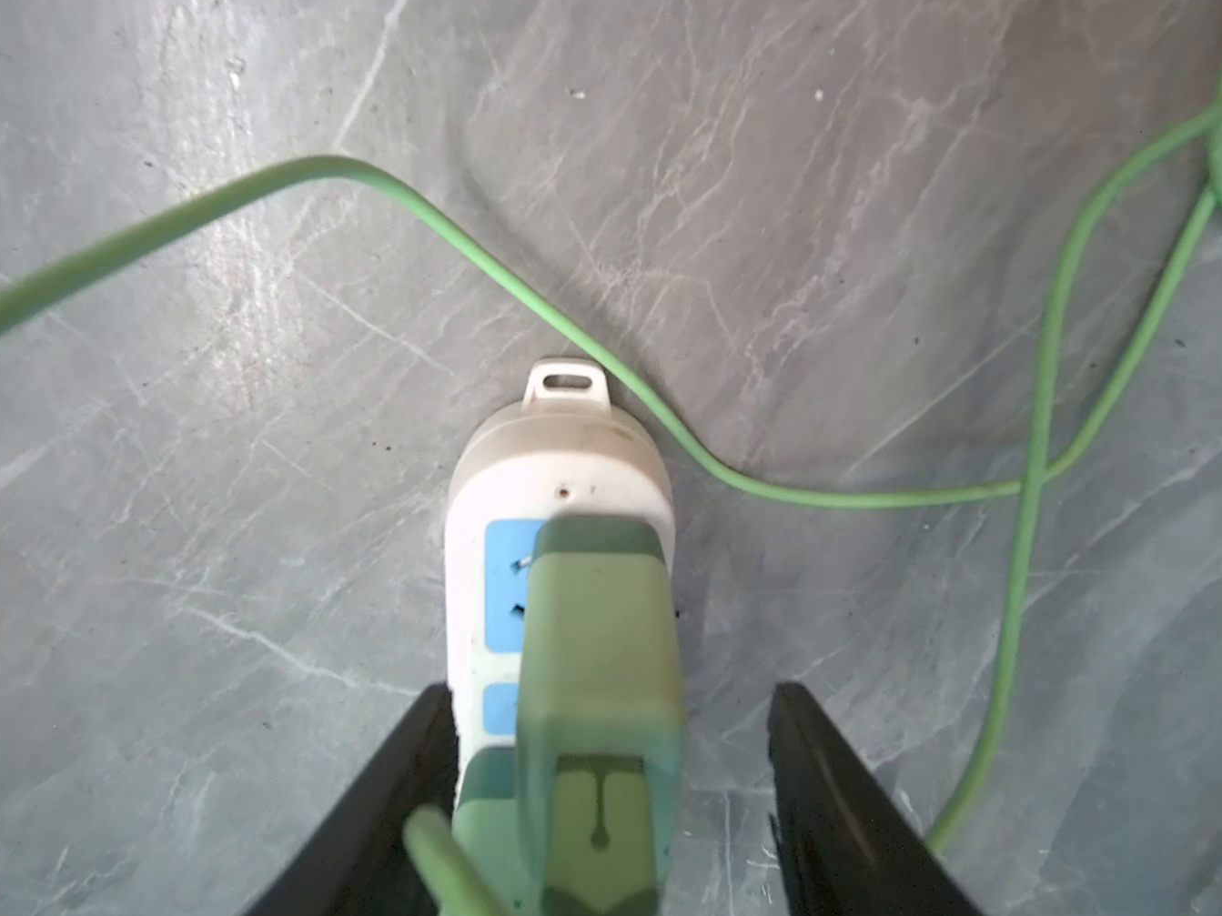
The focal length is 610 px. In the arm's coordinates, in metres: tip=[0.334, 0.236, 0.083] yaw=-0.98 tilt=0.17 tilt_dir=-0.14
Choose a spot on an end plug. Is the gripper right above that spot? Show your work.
End plug: pixel (601, 639)
Going straight down, the gripper lands at: (618, 715)
Error right in the picture ~ -0.002 m
Error up in the picture ~ 0.004 m
Picture right, in the arm's axes = (cos(yaw), sin(yaw)) = (cos(-0.98), sin(-0.98)) = (0.557, -0.830)
Picture up, in the arm's axes = (-sin(yaw), cos(yaw)) = (0.830, 0.557)
Move = error right * picture right + error up * picture up = -0.002 * (0.557, -0.830) + 0.004 * (0.830, 0.557) = (0.002, 0.004) m
New position = tip + move = (0.334, 0.236) + (0.002, 0.004) = (0.336, 0.240) m
Length of the move = sqrt(0.002**2 + 0.004**2) = 0.004 m
Lined up (within 0.02 m)? 0.004 < 0.02, so yes
